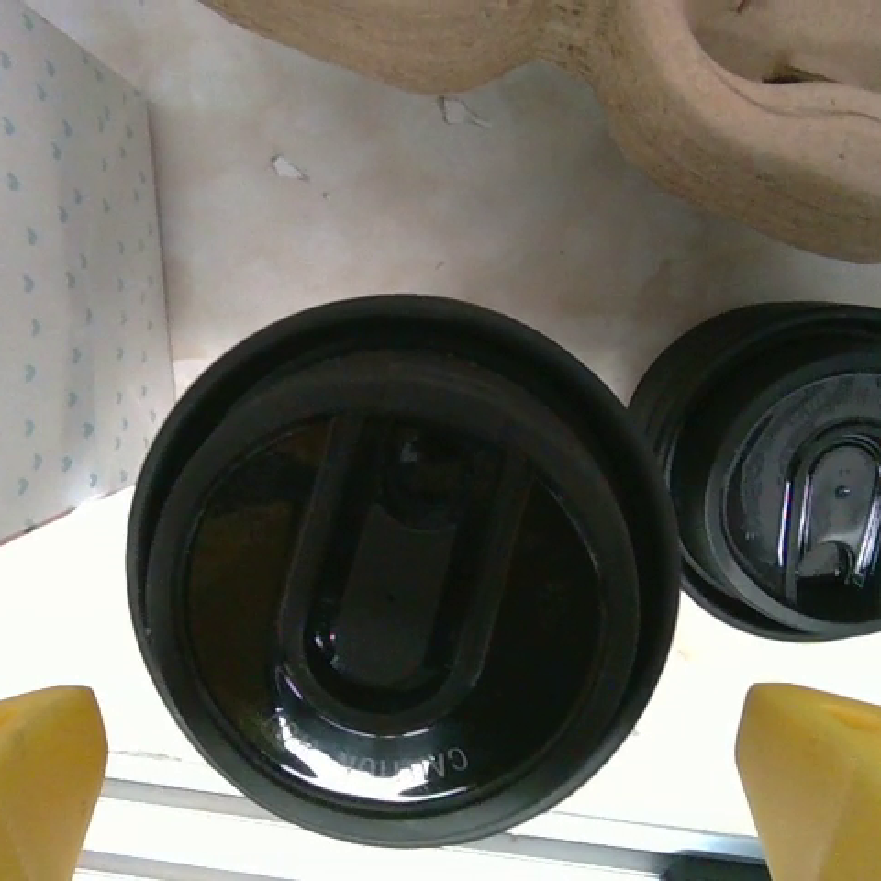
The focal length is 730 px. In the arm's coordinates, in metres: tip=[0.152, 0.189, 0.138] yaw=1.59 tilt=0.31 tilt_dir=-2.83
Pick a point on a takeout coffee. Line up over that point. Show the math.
Takeout coffee: at (399, 569)
Spot straight below the gripper: (428, 678)
Offset right in the image ≈ -0.004 m
Offset up in the image ≈ 0.016 m
Image right, in the arm's axes = (cos(yaw), sin(yaw)) = (cos(1.59), sin(1.59)) = (-0.019, 1.000)
Image up, in the arm's axes = (-sin(yaw), cos(yaw)) = (-1.000, -0.019)
Move = offset right × image right + offset up × image up = -0.004 × (-0.019, 1.000) + 0.016 × (-1.000, -0.019) = (-0.016, -0.004) m
Goal = tip + move = (0.152, 0.189) + (-0.016, -0.004) = (0.136, 0.185) m
Length of the move = √((-0.016)² + (-0.004)²) = 0.016 m
Lined up to begin with (within 0.02 m)? 0.016 < 0.02, so yes
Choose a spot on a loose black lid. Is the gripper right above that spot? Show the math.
Loose black lid: at (821, 474)
Spot straight below the gripper: (428, 678)
Offset right in the image ≈ 0.089 m
Offset up in the image ≈ 0.016 m
Image right, in the arm's axes = (cos(yaw), sin(yaw)) = (cos(1.59), sin(1.59)) = (-0.019, 1.000)
Image up, in the arm's axes = (-sin(yaw), cos(yaw)) = (-1.000, -0.019)
Move = offset right × image right + offset up × image up = 0.089 × (-0.019, 1.000) + 0.016 × (-1.000, -0.019) = (-0.018, 0.089) m
Goal = tip + move = (0.152, 0.189) + (-0.018, 0.089) = (0.134, 0.278) m
Length of the move = √((-0.018)² + 0.089²) = 0.091 m
Lined up (within 0.02 m)? 0.091 ≥ 0.02, so no
